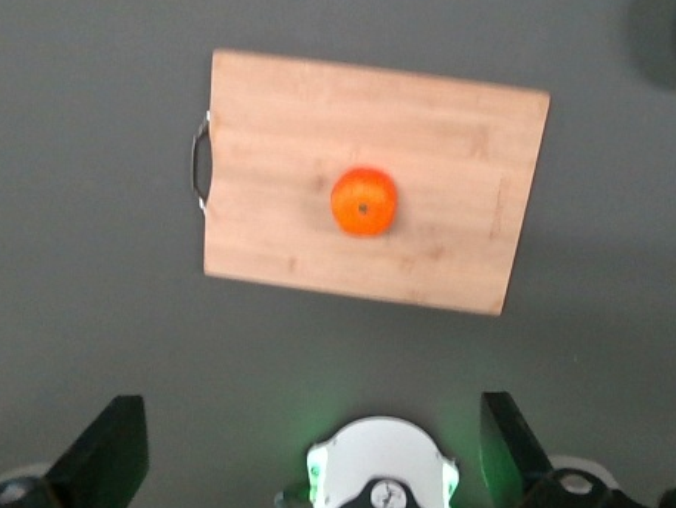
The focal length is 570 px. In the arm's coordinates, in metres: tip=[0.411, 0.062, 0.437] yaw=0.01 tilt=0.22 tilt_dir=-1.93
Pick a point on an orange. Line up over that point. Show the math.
Orange: pixel (365, 192)
Where the gripper would land: (374, 153)
Gap right in the image ≈ -0.006 m
Gap up in the image ≈ -0.026 m
Image right, in the arm's axes = (cos(yaw), sin(yaw)) = (cos(0.01), sin(0.01)) = (1.000, 0.010)
Image up, in the arm's axes = (-sin(yaw), cos(yaw)) = (-0.010, 1.000)
Move = gap right * image right + gap up * image up = -0.006 * (1.000, 0.010) + (-0.026) * (-0.010, 1.000) = (-0.006, -0.026) m
New position = tip + move = (0.411, 0.062) + (-0.006, -0.026) = (0.405, 0.036) m
Length of the move = sqrt((-0.006)^2 + (-0.026)^2) = 0.027 m
Lined up already (within 0.02 m)? 0.027 >= 0.02, so no
